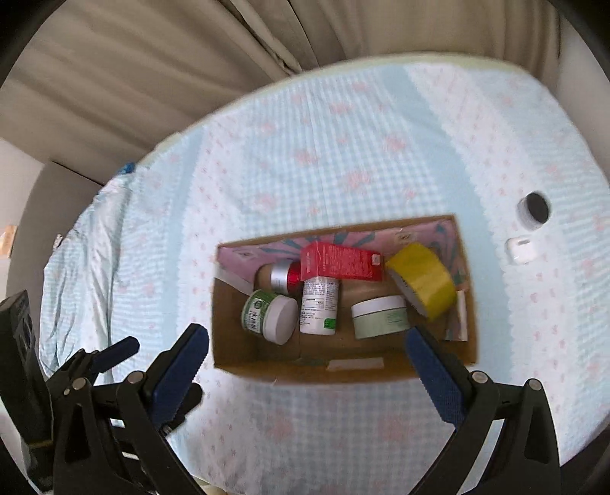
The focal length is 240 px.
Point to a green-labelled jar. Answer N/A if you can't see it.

(x=268, y=316)

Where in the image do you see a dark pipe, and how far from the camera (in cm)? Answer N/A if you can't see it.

N/A

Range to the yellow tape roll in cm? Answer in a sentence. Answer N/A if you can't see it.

The camera is 22.1 centimeters from the yellow tape roll.

